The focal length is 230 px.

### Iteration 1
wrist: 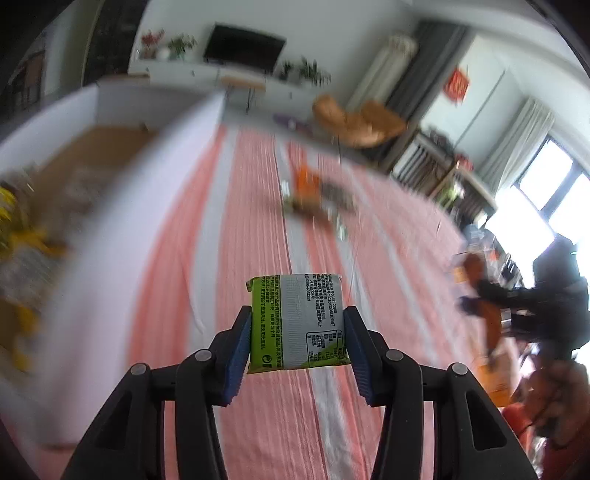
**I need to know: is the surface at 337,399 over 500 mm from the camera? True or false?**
false

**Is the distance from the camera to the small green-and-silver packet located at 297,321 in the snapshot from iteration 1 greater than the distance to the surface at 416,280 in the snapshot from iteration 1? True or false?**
false

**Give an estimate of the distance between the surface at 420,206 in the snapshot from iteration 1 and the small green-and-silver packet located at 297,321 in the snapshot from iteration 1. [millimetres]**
675 mm


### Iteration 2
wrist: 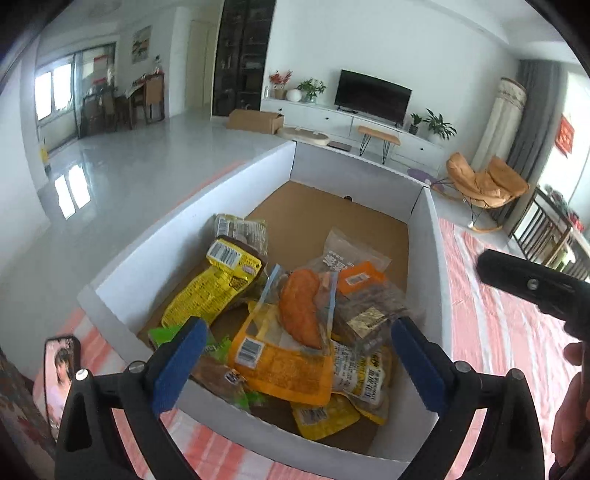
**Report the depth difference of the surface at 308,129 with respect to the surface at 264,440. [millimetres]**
2368 mm

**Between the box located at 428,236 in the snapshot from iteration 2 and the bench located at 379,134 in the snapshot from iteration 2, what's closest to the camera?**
the box

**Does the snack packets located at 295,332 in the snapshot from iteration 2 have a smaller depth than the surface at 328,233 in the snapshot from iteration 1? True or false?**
true

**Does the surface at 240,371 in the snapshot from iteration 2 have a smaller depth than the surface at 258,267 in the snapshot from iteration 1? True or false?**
true

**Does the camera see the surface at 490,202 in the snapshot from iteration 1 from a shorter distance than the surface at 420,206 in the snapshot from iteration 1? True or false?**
false

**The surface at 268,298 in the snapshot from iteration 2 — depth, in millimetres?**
260 mm

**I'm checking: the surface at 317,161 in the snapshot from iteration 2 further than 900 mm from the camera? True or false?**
false

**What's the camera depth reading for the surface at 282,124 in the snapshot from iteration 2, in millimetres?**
2441 mm

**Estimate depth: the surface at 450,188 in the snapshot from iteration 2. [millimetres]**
1823 mm

